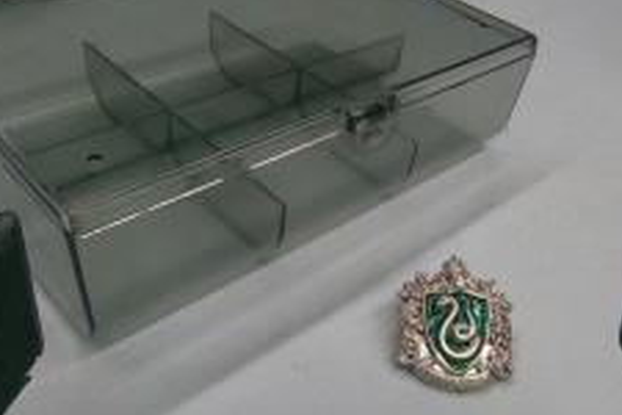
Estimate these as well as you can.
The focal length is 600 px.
In this photo, would you say the small silver-and-green crest-shaped badge is down or up from the box at pixel (250, 98)? Answer in JSON.
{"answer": "down"}
Is the width of the small silver-and-green crest-shaped badge shorter than 20 millimeters? Answer in JSON.
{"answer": false}
Which way across the photo must the small silver-and-green crest-shaped badge be dragged so that it reaches the box at pixel (250, 98)? Answer right or left. Answer in JSON.
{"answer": "left"}
